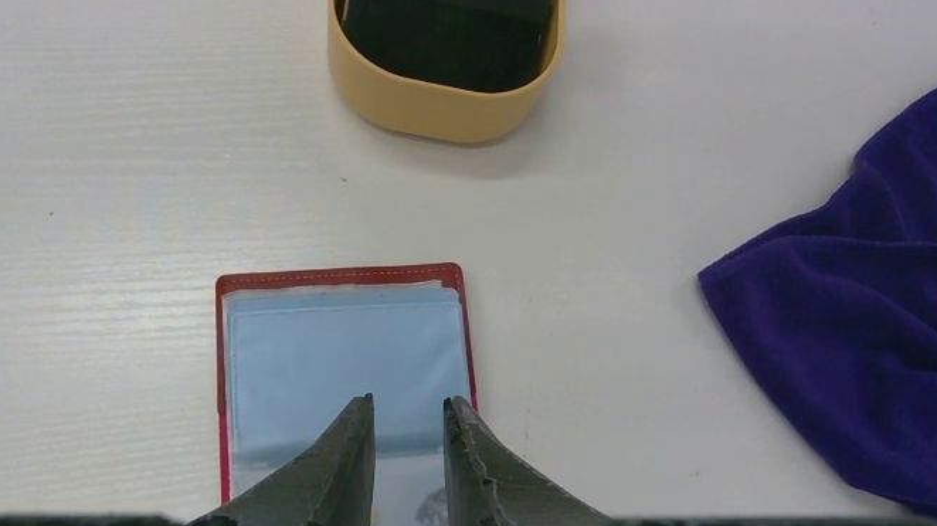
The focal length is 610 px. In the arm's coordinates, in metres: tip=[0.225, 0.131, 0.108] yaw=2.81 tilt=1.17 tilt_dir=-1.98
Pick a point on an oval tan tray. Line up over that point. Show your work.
Oval tan tray: at (418, 108)
Where the gripper would land: (364, 447)
Gap right in the image ≈ 0.018 m
Gap up in the image ≈ 0.139 m
Image right, in the arm's axes = (cos(yaw), sin(yaw)) = (cos(2.81), sin(2.81)) = (-0.946, 0.326)
Image up, in the arm's axes = (-sin(yaw), cos(yaw)) = (-0.326, -0.946)
Move = gap right × image right + gap up × image up = 0.018 × (-0.946, 0.326) + 0.139 × (-0.326, -0.946) = (-0.062, -0.126) m
Goal = tip + move = (0.225, 0.131) + (-0.062, -0.126) = (0.163, 0.005) m
Length of the move = √((-0.062)² + (-0.126)²) = 0.140 m
Lined up already (within 0.02 m)? 0.140 ≥ 0.02, so no
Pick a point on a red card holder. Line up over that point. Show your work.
Red card holder: at (448, 272)
Where the gripper would land: (364, 447)
Gap right in the image ≈ 0.034 m
Gap up in the image ≈ 0.075 m
Image right, in the arm's axes = (cos(yaw), sin(yaw)) = (cos(2.81), sin(2.81)) = (-0.946, 0.326)
Image up, in the arm's axes = (-sin(yaw), cos(yaw)) = (-0.326, -0.946)
Move = gap right × image right + gap up × image up = 0.034 × (-0.946, 0.326) + 0.075 × (-0.326, -0.946) = (-0.057, -0.060) m
Goal = tip + move = (0.225, 0.131) + (-0.057, -0.060) = (0.168, 0.071) m
Length of the move = √((-0.057)² + (-0.060)²) = 0.083 m
Lined up already (within 0.02 m)? 0.083 ≥ 0.02, so no
